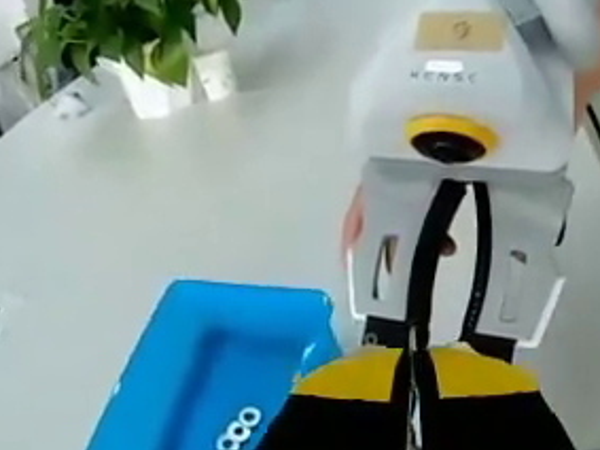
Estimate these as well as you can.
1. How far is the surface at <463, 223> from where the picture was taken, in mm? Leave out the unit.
358
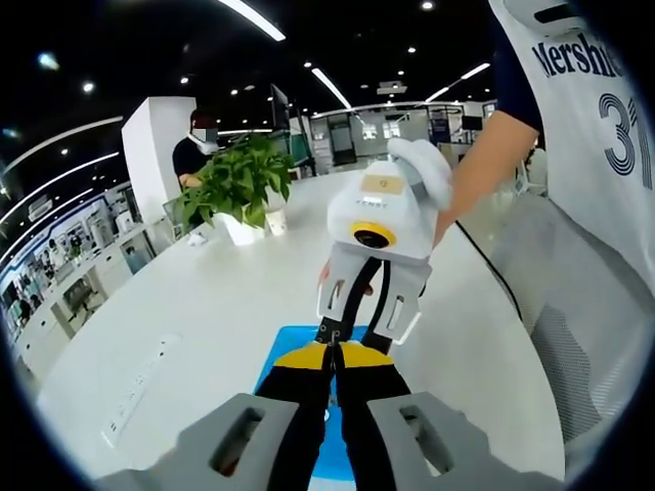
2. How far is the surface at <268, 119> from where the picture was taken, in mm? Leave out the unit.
4398
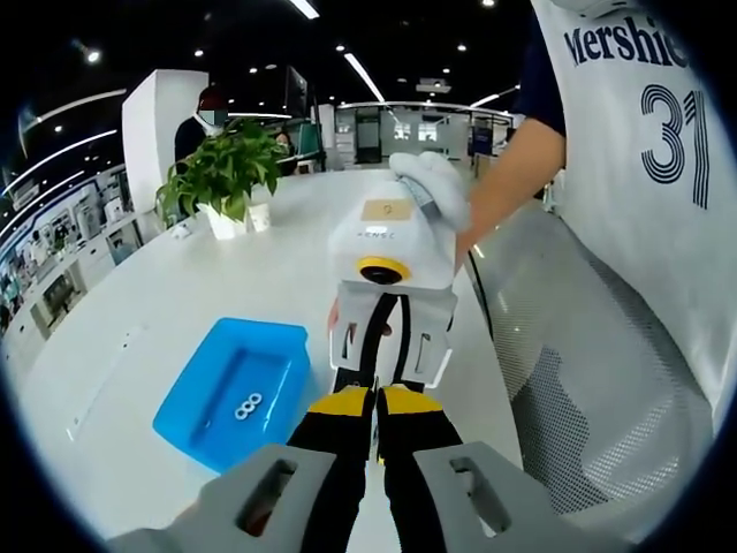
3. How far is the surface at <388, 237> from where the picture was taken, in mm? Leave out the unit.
114
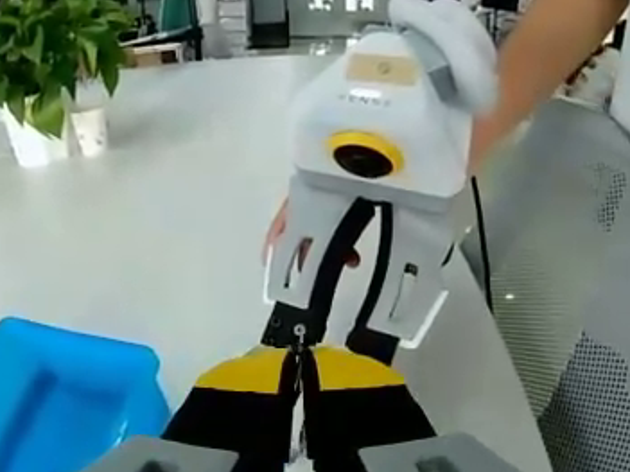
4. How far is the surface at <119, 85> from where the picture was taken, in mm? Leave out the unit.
1143
